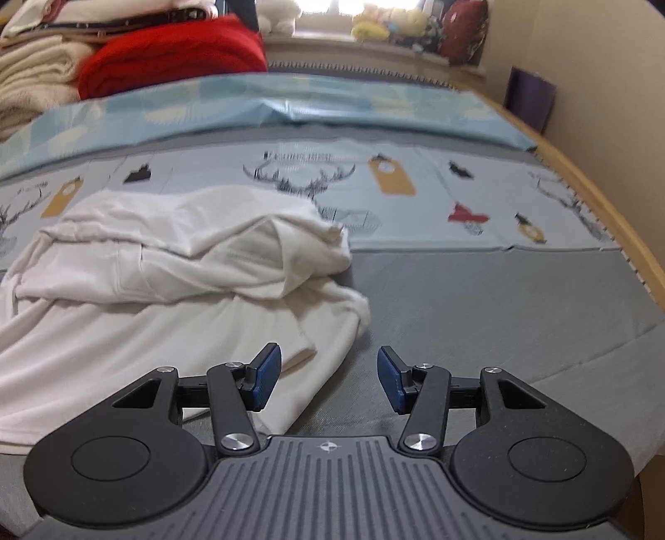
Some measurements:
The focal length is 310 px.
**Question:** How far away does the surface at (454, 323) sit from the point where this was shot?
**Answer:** 31.1 centimeters

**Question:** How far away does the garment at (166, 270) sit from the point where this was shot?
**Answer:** 27.5 centimeters

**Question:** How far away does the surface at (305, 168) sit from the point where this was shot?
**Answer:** 49.8 centimeters

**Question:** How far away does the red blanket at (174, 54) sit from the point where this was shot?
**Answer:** 58.1 centimeters

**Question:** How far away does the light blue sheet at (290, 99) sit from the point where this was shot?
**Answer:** 67.6 centimeters

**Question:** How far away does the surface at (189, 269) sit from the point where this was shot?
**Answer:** 28.6 centimeters

